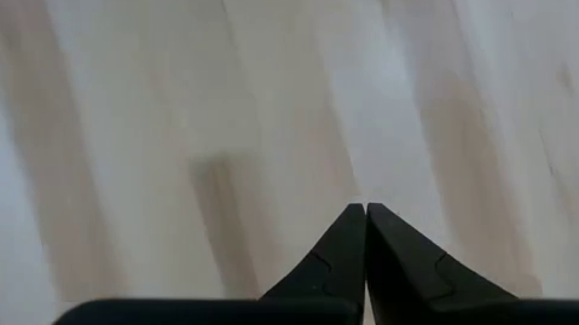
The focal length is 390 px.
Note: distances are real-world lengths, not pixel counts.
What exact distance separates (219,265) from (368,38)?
0.488 feet

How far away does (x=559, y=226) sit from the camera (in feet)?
0.668

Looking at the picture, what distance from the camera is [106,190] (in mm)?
227

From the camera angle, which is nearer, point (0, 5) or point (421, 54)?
point (421, 54)

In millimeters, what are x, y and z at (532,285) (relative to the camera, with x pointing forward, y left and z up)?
(206, -135, -69)

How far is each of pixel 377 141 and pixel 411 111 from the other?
0.98 inches

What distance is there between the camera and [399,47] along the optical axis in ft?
0.683

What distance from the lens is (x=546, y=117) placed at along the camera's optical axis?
0.662 feet

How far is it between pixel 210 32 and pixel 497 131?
166 mm

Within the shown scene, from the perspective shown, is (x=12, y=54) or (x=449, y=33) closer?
(x=449, y=33)

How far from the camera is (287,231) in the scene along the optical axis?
0.716 feet

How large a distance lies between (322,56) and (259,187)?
0.080 metres

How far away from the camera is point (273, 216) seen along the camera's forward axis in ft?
0.718

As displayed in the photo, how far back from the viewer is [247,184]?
21.9cm

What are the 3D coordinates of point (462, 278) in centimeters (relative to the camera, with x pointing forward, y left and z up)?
(6.3, -2.9, -1.9)

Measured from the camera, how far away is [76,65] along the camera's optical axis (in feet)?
0.741

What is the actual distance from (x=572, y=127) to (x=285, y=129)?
0.158m

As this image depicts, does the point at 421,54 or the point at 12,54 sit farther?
the point at 12,54

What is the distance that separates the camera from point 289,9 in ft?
0.699

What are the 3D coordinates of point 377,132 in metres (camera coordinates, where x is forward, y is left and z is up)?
(0.211, -0.048, 0.016)

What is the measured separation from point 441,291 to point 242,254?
0.563 ft
